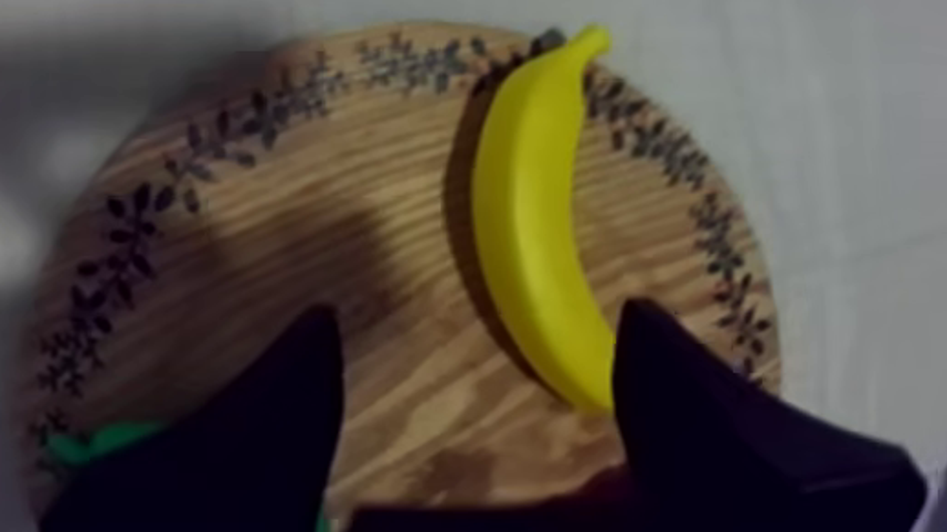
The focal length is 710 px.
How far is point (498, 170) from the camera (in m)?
0.251
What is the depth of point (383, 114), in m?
0.260
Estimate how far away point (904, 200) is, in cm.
37.0
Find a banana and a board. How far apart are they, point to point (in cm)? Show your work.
Banana: pixel (538, 240), depth ≈ 24.8 cm
Board: pixel (278, 233), depth ≈ 24.9 cm
Gap across the image ≈ 9.3 cm
Depth gap = 24.9 - 24.8 = 0.1 cm
Total distance = √(gap across the image² + depth gap²) = √(9.3² + 0.1²) = 9.3 cm
